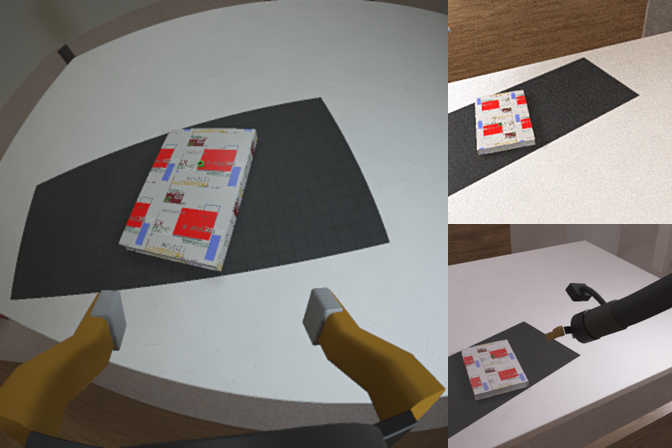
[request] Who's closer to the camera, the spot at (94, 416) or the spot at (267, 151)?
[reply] The spot at (267, 151)
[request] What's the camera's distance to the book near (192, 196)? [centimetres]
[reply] 37.1 centimeters
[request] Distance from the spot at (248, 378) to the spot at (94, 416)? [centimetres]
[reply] 58.6 centimeters
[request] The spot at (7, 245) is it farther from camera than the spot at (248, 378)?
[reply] Yep
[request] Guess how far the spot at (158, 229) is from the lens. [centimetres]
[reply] 36.1 centimeters
